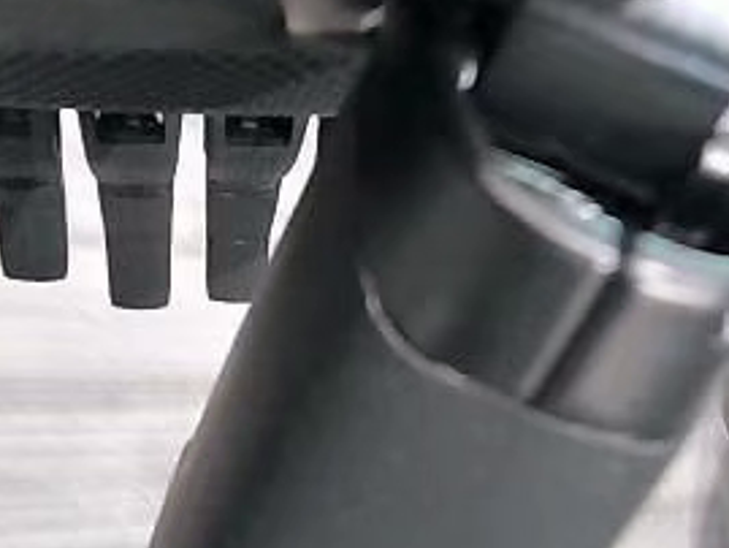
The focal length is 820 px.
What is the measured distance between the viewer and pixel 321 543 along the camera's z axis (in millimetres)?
61

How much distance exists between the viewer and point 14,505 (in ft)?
1.81

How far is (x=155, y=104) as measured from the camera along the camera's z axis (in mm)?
81

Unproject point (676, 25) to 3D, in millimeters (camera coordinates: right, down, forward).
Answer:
(18, -14, 55)

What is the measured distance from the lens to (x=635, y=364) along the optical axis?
2.25 inches

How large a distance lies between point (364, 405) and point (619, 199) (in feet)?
0.07

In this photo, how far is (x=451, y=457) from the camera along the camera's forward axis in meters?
0.06

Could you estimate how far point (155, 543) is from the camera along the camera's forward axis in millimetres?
71

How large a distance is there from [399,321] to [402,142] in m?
0.01

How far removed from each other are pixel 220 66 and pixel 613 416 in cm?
4.2

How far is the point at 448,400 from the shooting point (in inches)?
2.24

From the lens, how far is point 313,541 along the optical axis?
0.199 ft

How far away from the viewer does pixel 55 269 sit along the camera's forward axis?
0.521 ft

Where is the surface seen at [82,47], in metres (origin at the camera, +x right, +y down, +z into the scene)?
(-0.023, -0.018, 0.066)

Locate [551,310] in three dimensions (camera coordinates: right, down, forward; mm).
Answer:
(11, 3, 55)

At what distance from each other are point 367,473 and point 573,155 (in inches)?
0.99
